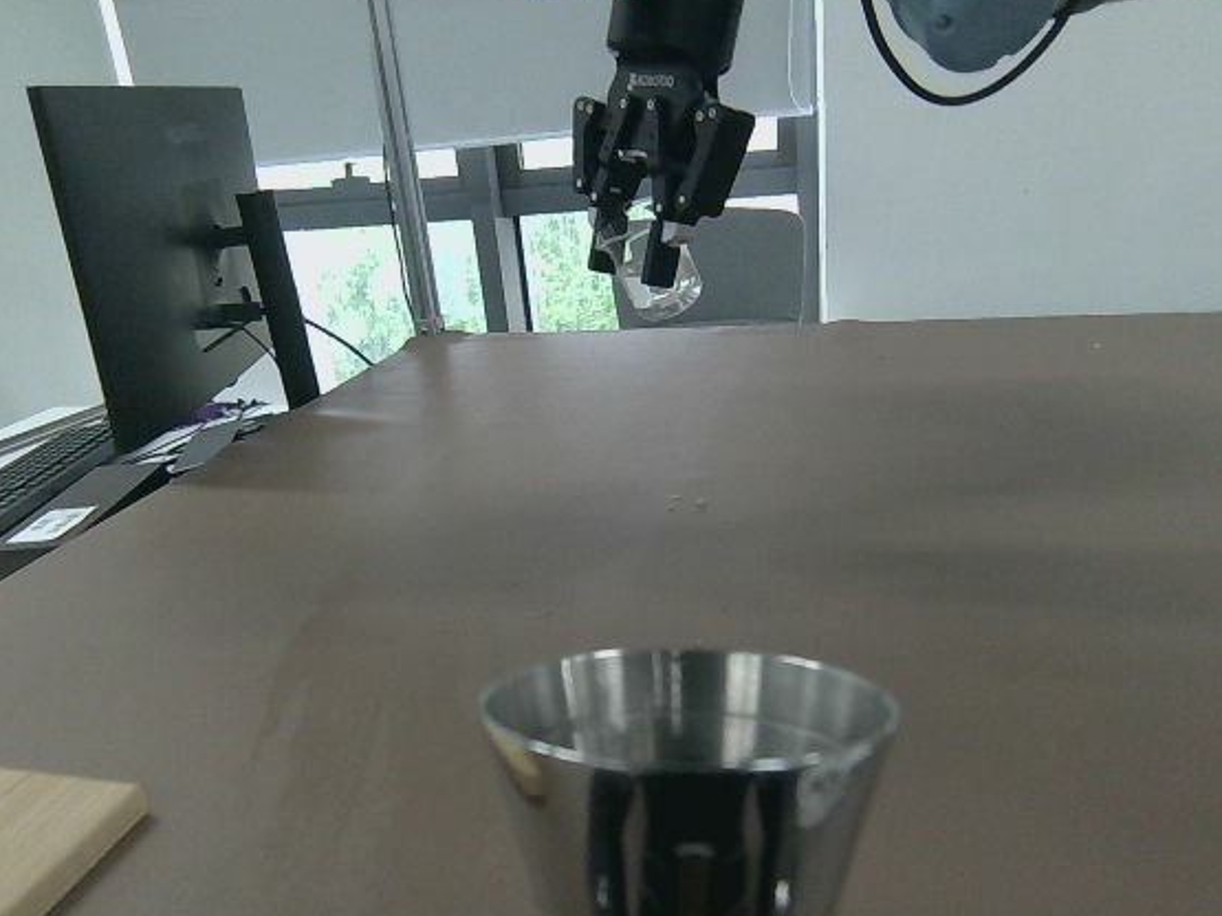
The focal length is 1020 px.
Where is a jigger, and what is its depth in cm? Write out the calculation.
Pixel: (690, 787)
Opposite edges: (520, 845), (853, 845)
Apparent size = 853 − 520 = 333 px
Actual size ≈ 3.6 cm
Distance from the camera = focal length × actual size / apparent size = 1020 × 3.6 / 333 = 11.0 cm
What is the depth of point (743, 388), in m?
1.063
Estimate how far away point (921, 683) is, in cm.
53.2
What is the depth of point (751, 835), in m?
0.103
